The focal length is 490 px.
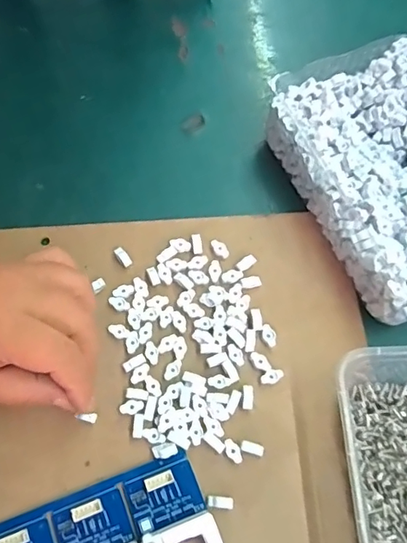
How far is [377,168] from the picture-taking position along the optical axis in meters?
0.335

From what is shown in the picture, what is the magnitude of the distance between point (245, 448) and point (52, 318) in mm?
129

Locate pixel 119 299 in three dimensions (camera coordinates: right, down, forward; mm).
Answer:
(-54, 18, 303)

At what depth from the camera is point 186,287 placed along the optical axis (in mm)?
312

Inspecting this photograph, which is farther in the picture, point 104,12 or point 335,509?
point 104,12

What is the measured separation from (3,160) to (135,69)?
0.422 ft

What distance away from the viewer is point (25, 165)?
33.7cm

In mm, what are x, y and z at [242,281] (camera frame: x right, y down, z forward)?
(23, 7, 315)

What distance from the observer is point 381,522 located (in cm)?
26.2

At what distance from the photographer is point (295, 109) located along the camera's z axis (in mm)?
335

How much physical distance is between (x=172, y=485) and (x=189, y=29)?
343mm

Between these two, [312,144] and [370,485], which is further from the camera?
[312,144]

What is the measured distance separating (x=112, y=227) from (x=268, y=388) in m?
0.144

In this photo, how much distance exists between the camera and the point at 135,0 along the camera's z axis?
1.370ft

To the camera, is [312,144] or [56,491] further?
[312,144]

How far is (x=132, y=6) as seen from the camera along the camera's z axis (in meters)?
0.414

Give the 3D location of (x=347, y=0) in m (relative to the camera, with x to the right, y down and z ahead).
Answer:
(0.119, -0.229, 0.439)

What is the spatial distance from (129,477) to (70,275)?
0.380 feet

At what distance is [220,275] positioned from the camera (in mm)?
317

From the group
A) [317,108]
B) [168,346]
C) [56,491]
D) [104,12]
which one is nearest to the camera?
[56,491]

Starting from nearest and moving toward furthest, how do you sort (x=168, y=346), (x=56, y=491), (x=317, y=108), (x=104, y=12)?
(x=56, y=491), (x=168, y=346), (x=317, y=108), (x=104, y=12)

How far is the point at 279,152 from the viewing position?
35.1 cm

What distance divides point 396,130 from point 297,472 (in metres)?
0.235
